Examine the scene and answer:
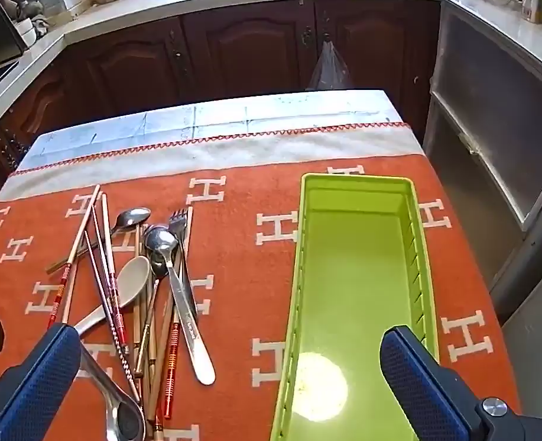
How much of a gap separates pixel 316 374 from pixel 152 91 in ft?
3.202

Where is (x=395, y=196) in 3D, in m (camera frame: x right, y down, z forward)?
(0.136, -0.026, 0.380)

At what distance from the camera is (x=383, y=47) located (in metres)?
0.962

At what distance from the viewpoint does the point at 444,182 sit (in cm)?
106.5

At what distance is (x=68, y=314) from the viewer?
1.096 feet

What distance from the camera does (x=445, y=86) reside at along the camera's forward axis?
0.928m

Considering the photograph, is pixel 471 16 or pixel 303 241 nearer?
pixel 303 241

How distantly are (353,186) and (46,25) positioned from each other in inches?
44.17

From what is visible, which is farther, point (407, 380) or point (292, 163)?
point (292, 163)

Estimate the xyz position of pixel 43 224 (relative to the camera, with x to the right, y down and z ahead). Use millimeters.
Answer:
(-312, 4, 432)

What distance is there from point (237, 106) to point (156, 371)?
44.3 cm

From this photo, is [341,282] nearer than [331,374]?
No

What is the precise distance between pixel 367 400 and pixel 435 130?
102.6cm

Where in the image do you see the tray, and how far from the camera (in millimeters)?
(356, 273), 347 millimeters

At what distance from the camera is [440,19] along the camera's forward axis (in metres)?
0.848

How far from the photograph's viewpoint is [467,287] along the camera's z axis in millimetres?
323

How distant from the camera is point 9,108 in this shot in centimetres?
62.5

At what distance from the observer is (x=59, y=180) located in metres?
0.496
